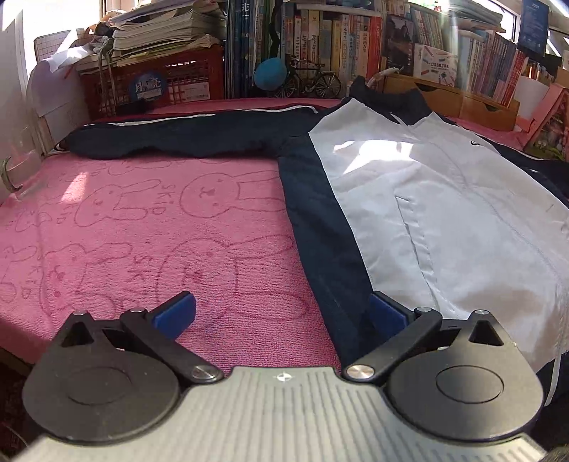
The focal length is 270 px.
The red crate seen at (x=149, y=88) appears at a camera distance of 0.494 m.
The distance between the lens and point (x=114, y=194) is 0.252 m.
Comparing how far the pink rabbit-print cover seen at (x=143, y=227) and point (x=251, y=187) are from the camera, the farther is point (x=251, y=187).
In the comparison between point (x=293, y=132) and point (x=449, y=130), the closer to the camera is point (x=293, y=132).
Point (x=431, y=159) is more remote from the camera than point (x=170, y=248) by 0.114 m.
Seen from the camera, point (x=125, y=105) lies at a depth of 0.472 m.
